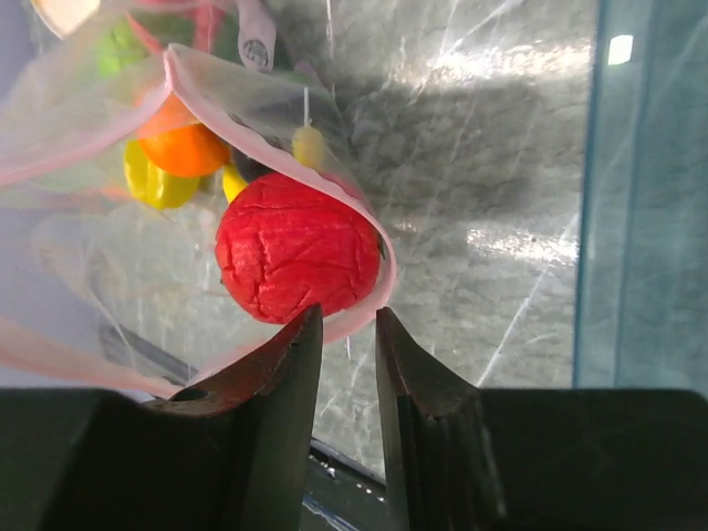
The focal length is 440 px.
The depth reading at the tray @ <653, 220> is 0.195 m.
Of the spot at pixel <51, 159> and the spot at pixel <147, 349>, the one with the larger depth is the spot at pixel <147, 349>.
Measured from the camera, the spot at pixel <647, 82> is 0.181 m away.
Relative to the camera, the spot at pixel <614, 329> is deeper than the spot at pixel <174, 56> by 0.091 m.
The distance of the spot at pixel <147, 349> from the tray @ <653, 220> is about 0.623 m.
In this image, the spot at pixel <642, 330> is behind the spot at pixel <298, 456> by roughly 0.104 m.
